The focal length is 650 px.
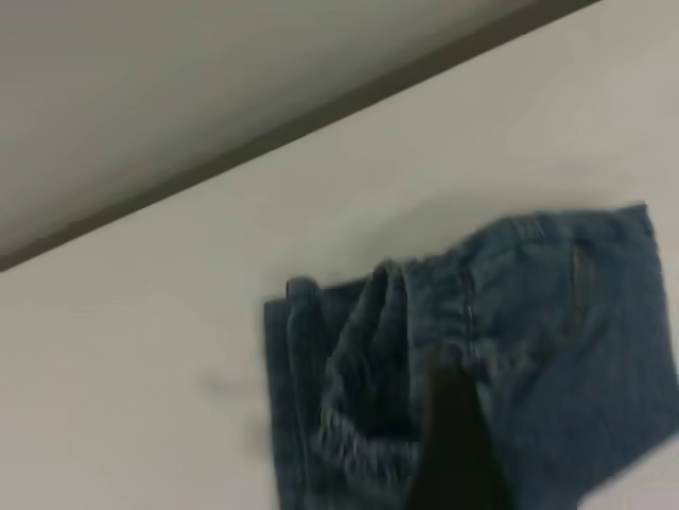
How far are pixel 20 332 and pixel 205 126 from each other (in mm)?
216

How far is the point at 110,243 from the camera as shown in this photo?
1.576 feet

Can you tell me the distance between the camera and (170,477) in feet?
1.43

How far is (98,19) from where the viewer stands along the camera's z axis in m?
0.41

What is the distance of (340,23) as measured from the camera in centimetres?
51.1

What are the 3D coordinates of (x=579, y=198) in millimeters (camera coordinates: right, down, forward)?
(170, -46, 477)

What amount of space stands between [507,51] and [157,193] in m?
0.33

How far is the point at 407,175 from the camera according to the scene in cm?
49.4

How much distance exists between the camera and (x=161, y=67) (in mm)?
470

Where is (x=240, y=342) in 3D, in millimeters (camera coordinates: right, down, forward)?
(-76, 57, 460)

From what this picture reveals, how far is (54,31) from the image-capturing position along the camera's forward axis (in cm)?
40.5

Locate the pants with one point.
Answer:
(553, 341)

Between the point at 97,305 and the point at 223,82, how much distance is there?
0.20 meters

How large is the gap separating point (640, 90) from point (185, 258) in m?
0.37

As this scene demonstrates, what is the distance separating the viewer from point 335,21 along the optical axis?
0.51 meters
